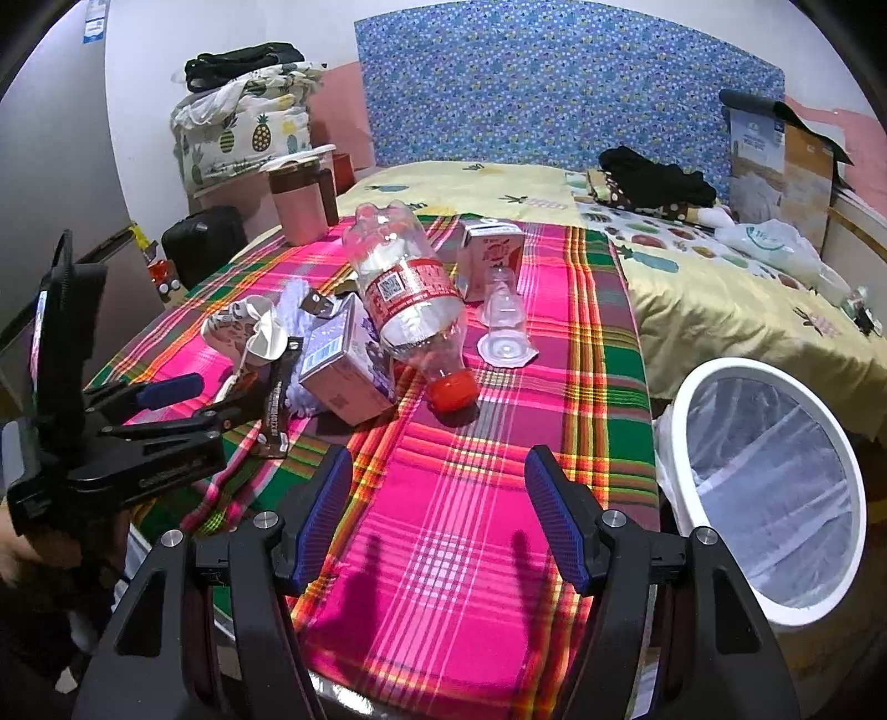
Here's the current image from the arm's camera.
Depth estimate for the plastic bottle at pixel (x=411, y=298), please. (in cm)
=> 19.8 cm
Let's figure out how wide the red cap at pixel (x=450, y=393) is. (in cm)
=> 3.0 cm
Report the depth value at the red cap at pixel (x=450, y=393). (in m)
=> 0.201 m
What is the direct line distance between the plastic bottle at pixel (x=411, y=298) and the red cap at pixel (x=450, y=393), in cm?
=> 6.1 cm
